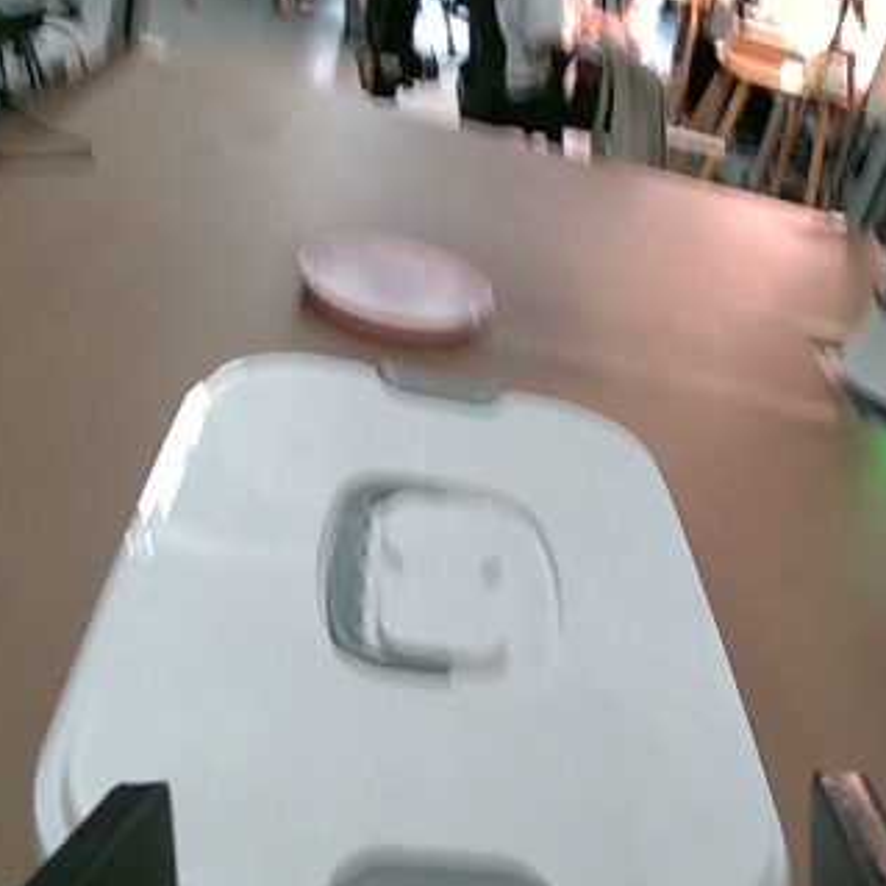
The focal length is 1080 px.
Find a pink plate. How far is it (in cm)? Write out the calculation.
Position in the image: (387, 287)
Edges: (300, 267), (493, 309)
Apparent span = √((493 - 300)² + (309 - 267)²) = 198 px
Real span ≈ 18.4 cm
Depth = focal length × real span / apparent span = 1080 × 18.4 / 198 = 100.4 cm
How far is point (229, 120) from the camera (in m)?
1.427
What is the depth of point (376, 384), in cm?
55.9
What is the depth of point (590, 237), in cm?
141.2
